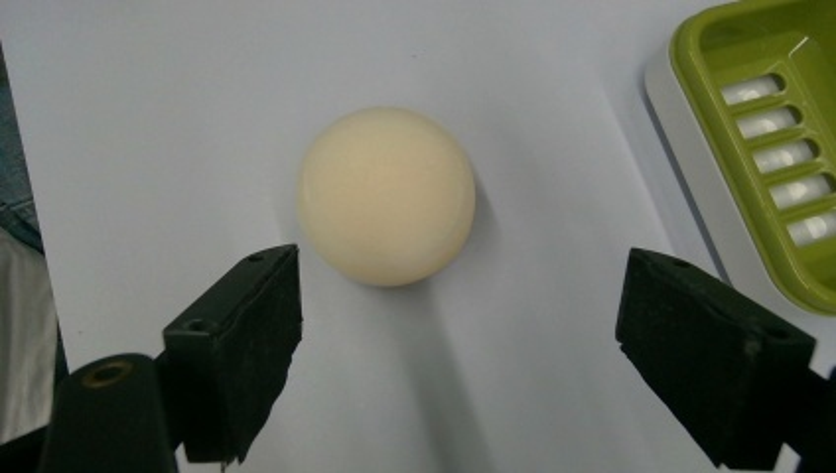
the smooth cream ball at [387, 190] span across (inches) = 2.5
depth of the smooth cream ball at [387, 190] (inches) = 5.8
